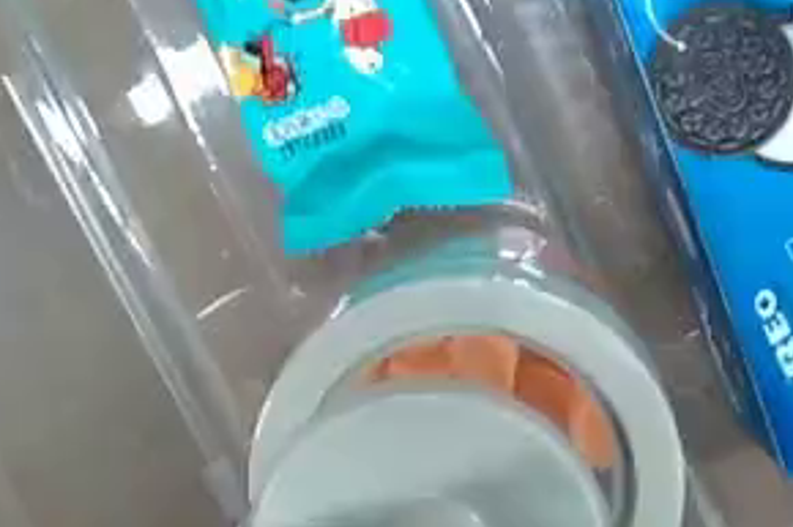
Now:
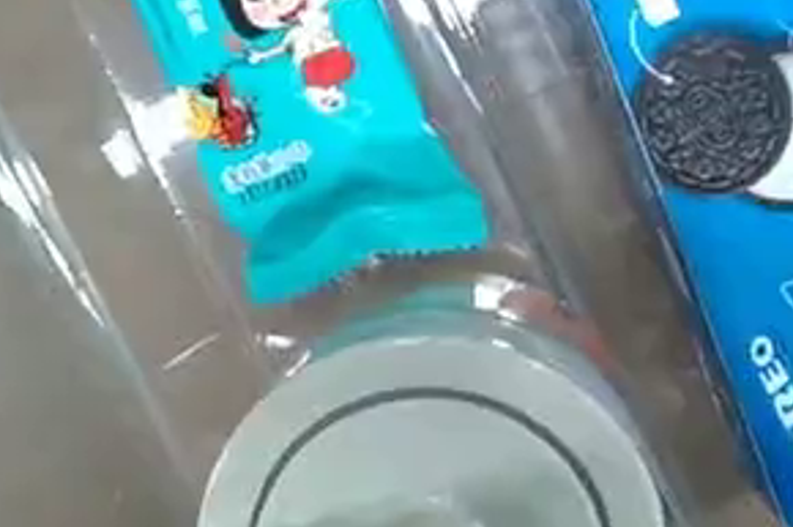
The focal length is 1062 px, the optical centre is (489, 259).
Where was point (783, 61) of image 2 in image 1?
[790, 30]
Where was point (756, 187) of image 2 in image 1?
[762, 148]
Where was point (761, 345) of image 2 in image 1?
[765, 298]
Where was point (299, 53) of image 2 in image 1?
[339, 14]
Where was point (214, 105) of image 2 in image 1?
[257, 63]
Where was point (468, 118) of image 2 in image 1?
[489, 78]
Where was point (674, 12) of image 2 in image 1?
out of view
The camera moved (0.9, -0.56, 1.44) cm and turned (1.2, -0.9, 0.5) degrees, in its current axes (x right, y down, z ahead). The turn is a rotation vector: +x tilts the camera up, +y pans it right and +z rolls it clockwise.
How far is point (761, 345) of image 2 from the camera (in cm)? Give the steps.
In image 1: (765, 298)
Lens distortion: small
Without the rotation = (765, 298) rotated by (-1.2, 0.9, -0.5) degrees = (784, 318)
Shift in y = 318 - 345 = -27 px
Pixels from centre = 318 - 259 = 59 px
Depth = (focal length * move down - pixels from centre * move ahead) / shift = (1062 * (-0.56) - 59 * 1.44) / (-27) = (-594.72 - 84.96) / (-27) = -679.68 / (-27) = 25.2 cm
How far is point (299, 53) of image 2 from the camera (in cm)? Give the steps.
In image 1: (339, 14)
Lens distortion: small
Without the rotation = (339, 14) rotated by (-1.2, 0.9, -0.5) degrees = (355, 39)
Shift in x = 355 - 299 = 56 px
Pixels from centre = 355 - 489 = -134 px
Depth = (focal length * move right - pixels from centre * move ahead) / shift = (1062 * 0.9 - (-134) * 1.44) / 56 = (955.8 - (-192.96)) / 56 = 1148.76 / 56 = 20.5 cm
